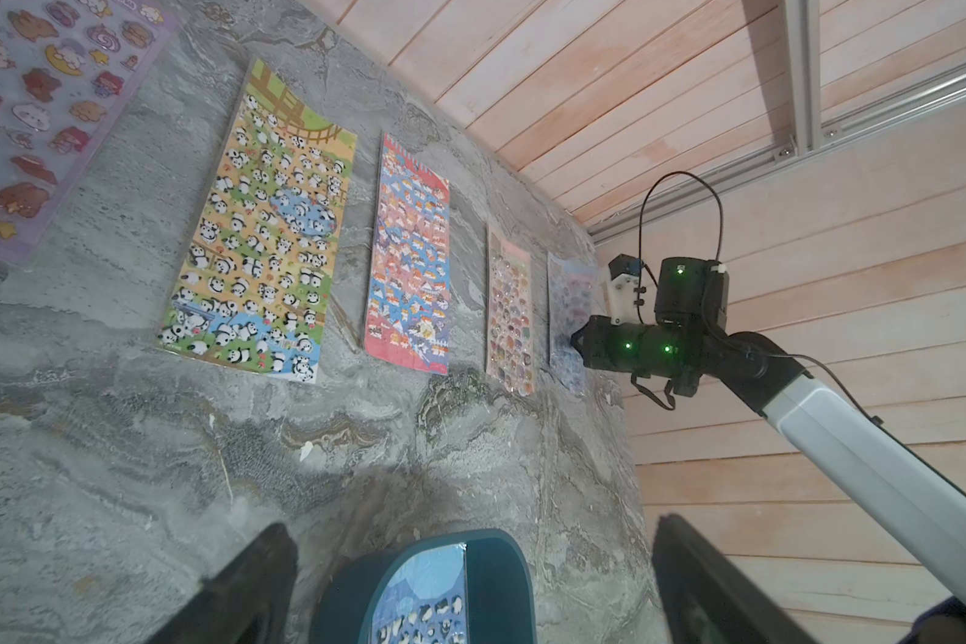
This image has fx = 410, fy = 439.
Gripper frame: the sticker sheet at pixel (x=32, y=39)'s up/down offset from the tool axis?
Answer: up 10.7 cm
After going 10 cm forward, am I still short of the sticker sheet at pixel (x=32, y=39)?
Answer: yes
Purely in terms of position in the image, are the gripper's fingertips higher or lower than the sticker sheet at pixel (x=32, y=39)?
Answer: lower
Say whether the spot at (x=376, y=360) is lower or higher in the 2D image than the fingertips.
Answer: higher
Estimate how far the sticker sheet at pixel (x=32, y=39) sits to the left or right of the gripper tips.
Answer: left 23.6 cm
